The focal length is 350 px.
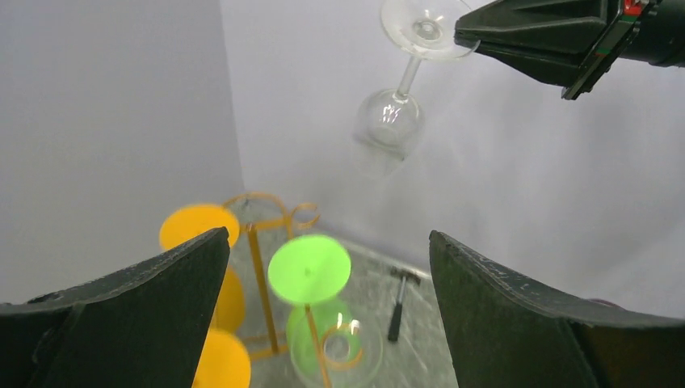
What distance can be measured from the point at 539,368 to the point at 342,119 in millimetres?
635

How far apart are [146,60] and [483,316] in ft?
2.08

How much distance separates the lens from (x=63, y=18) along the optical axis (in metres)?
0.43

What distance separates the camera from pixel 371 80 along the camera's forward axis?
0.60 meters

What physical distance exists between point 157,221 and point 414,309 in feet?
1.77

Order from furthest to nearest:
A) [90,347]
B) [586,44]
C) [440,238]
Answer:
[586,44]
[440,238]
[90,347]

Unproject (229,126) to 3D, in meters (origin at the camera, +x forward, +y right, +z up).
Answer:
(0.794, -0.255, 0.159)

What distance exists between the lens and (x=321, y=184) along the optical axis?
798 millimetres

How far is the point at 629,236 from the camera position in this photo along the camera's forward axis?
56.7 cm

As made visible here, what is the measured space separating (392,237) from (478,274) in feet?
2.32

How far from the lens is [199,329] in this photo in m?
0.12

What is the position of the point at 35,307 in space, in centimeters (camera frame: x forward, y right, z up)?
(6.3, -5.6, -2.0)

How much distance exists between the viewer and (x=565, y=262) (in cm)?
64.5

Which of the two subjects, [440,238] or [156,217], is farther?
[156,217]

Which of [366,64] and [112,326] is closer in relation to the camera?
[112,326]

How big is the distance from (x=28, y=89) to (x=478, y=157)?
65.0cm

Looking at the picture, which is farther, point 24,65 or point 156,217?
point 156,217

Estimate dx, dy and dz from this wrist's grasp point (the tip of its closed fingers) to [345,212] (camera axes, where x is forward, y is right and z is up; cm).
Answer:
(66.5, 1.5, -2.1)

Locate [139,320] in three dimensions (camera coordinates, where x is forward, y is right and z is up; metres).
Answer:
(0.085, -0.049, -0.030)

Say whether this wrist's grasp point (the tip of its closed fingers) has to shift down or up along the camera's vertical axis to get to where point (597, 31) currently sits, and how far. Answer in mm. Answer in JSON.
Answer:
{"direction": "up", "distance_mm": 113}

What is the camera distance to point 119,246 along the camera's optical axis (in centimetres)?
62.3

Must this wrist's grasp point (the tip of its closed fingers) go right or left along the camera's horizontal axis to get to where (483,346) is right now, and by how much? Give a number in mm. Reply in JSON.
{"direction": "right", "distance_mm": 44}

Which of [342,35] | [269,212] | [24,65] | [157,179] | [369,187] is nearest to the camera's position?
[24,65]

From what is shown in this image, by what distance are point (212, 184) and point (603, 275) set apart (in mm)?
817

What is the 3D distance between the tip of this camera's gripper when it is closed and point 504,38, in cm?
17.8

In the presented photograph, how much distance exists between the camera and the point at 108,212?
585 millimetres

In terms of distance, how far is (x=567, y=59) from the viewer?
0.741 ft
